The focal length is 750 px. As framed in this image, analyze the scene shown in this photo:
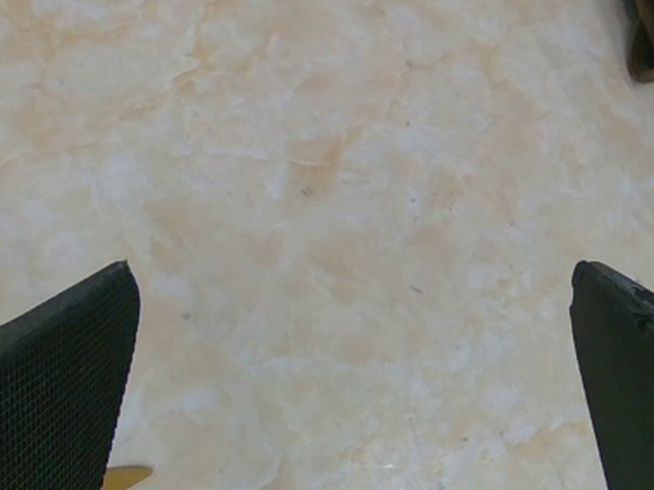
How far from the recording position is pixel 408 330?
1.360ft

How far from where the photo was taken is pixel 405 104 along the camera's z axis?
1.554 feet

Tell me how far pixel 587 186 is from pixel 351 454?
0.798 ft

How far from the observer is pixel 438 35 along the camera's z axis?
0.505 m

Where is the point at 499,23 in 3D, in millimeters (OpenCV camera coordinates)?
(126, -162, 527)

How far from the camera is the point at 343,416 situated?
38.6cm

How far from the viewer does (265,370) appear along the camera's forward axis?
1.259 ft

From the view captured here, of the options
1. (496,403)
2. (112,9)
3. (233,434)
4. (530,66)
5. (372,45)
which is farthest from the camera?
(530,66)

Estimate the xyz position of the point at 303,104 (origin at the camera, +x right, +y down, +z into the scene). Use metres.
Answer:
(-0.014, -0.087, 0.451)

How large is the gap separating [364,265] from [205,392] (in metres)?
0.112

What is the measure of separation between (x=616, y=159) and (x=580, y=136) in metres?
0.030

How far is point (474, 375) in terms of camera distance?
0.415 m

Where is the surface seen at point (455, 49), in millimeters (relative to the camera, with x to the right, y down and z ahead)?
(89, -136, 505)

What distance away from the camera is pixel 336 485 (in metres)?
0.373

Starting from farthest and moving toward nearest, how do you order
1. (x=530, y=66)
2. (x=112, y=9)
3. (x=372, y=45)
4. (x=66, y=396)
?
1. (x=530, y=66)
2. (x=372, y=45)
3. (x=112, y=9)
4. (x=66, y=396)

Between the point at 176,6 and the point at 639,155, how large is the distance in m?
0.332

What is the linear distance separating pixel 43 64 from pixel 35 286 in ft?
0.426

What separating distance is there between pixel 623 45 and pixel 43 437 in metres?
0.554

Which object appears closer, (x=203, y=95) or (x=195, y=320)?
(x=195, y=320)

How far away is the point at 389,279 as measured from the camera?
16.66 inches

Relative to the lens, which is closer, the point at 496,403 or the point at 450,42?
the point at 496,403

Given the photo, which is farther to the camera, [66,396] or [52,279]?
[52,279]

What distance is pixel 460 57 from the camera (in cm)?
50.3
